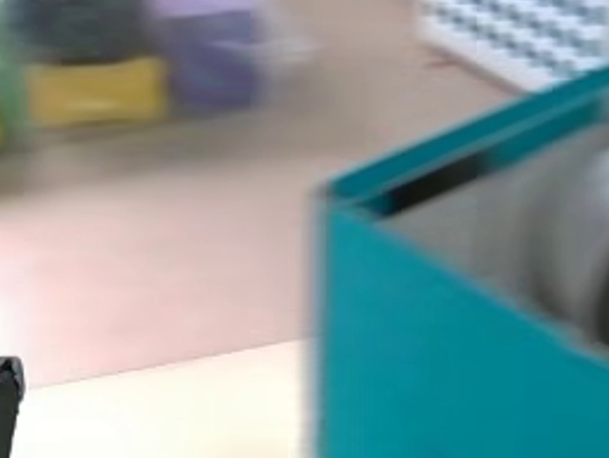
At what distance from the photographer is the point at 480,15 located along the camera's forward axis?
50.7cm

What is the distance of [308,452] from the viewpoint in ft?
0.83

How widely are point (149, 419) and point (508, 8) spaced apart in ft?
1.01

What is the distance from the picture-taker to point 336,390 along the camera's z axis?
0.744ft

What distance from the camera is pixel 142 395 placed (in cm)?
28.2

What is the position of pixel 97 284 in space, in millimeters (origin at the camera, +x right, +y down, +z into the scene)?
(-76, 21, 337)

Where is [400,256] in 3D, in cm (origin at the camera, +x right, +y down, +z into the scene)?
(1.9, 0.6, 19.1)

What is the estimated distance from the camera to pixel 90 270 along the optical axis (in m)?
0.35

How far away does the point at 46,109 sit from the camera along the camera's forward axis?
43.7 cm

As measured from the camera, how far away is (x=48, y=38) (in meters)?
0.43

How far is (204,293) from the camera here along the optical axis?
0.33m

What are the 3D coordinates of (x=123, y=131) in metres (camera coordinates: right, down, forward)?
(-0.088, -0.047, 0.457)

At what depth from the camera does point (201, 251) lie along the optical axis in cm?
35.9
